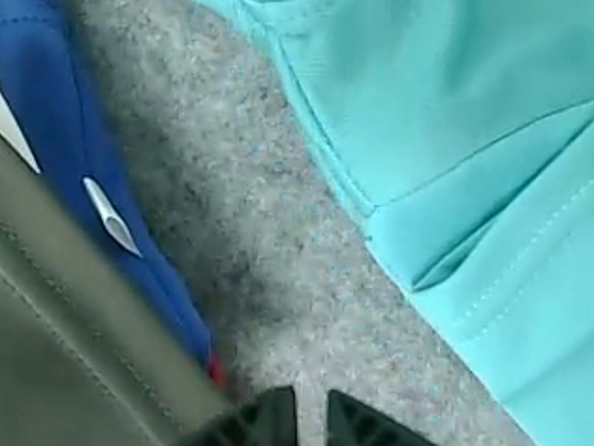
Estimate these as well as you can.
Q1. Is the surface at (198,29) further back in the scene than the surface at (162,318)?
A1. yes

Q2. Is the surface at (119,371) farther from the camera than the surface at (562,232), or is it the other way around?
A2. the surface at (562,232)

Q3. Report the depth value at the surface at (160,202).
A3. 8.8 in

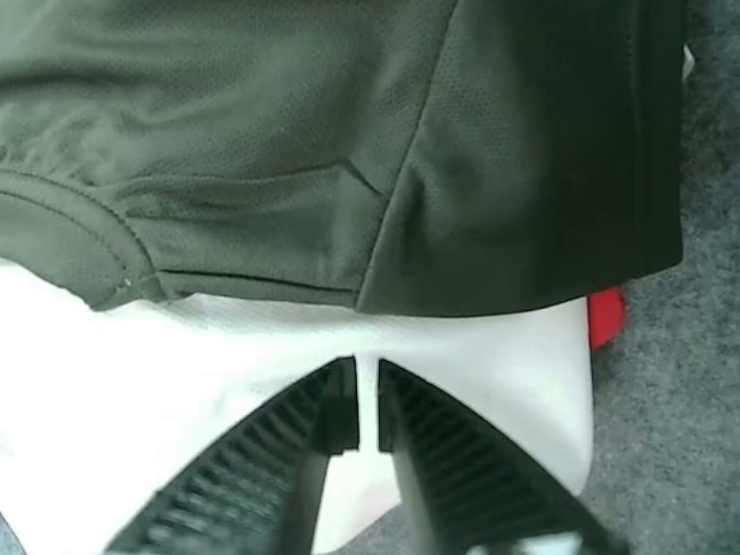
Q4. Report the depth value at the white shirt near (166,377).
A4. 6.2 in

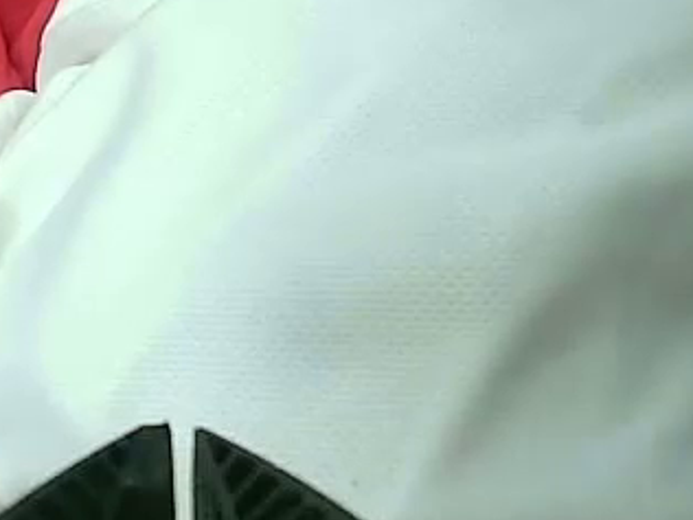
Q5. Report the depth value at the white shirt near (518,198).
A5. 5.9 in

